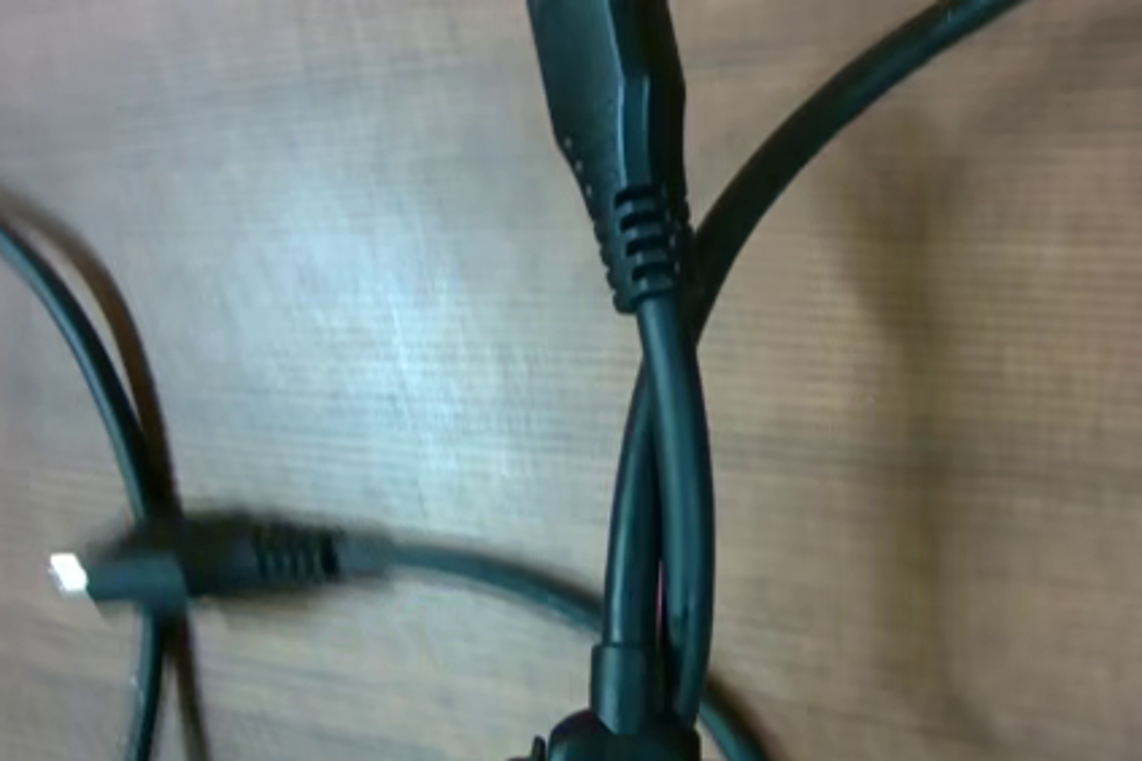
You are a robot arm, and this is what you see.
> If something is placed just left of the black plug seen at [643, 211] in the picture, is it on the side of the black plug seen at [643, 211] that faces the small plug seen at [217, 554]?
yes
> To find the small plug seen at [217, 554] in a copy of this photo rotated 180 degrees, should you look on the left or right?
right
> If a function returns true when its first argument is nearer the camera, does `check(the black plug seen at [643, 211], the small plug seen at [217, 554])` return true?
yes
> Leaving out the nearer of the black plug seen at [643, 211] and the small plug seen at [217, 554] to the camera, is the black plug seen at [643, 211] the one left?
no
